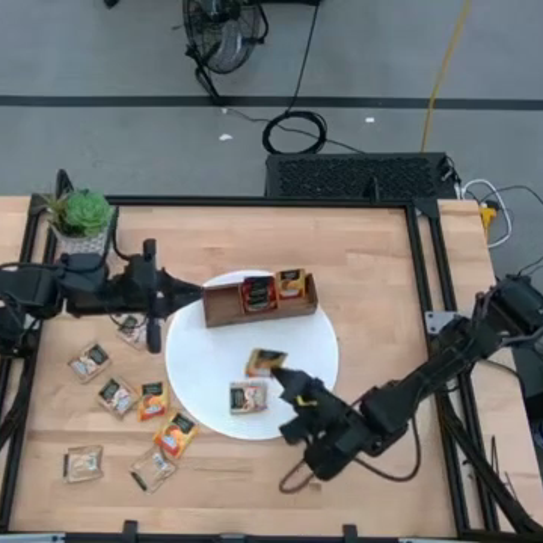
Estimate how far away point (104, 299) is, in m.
0.730
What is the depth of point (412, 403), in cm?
69.7
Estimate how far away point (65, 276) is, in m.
0.658
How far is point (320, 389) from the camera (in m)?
0.805
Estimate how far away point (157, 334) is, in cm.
71.1
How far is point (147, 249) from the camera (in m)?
0.770
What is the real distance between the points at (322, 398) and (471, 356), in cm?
24.3
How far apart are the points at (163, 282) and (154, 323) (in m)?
0.073
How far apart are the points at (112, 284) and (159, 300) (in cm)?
7.6
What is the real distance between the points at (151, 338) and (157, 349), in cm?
2.4
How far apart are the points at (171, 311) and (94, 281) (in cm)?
15.8
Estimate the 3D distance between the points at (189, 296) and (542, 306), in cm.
50.0
